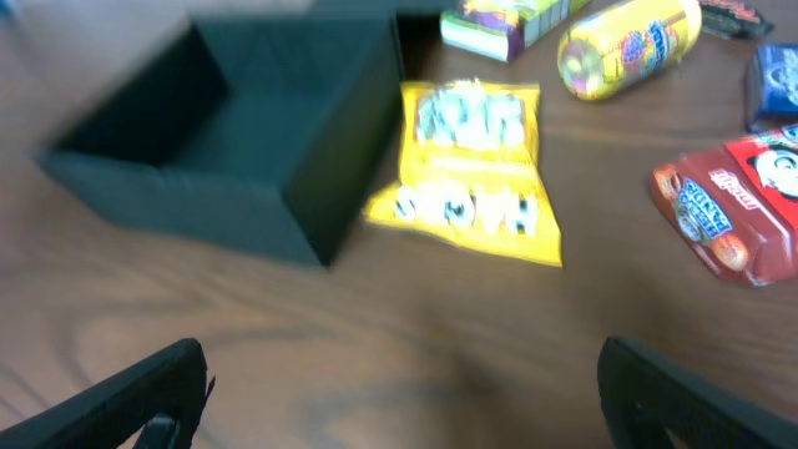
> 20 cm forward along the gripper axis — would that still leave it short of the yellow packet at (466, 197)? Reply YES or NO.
NO
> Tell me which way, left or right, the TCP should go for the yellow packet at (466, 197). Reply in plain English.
The yellow packet at (466, 197)? right.
